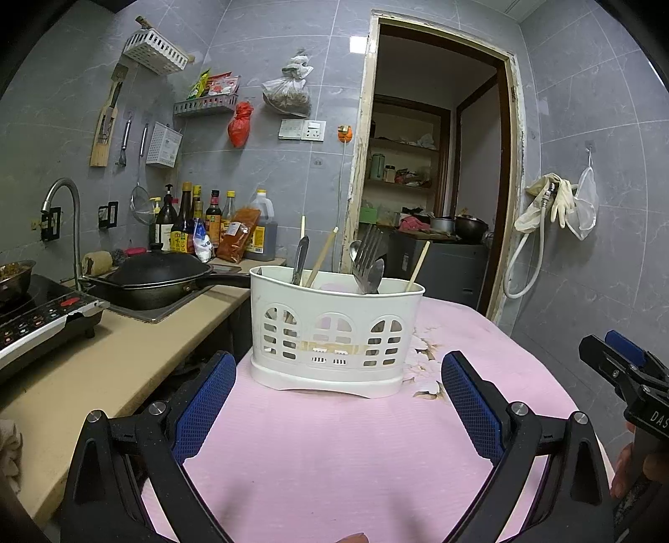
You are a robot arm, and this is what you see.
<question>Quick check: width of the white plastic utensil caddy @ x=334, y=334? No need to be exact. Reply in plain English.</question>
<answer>Maybe 17 cm.</answer>
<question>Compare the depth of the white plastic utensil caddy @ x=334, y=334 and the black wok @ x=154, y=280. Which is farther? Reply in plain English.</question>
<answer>The black wok is further.</answer>
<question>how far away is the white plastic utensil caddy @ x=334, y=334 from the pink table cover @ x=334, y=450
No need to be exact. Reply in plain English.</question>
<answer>Somewhere around 11 cm.</answer>
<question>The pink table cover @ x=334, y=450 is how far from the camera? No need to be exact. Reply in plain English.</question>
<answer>Estimated at 19 cm.</answer>
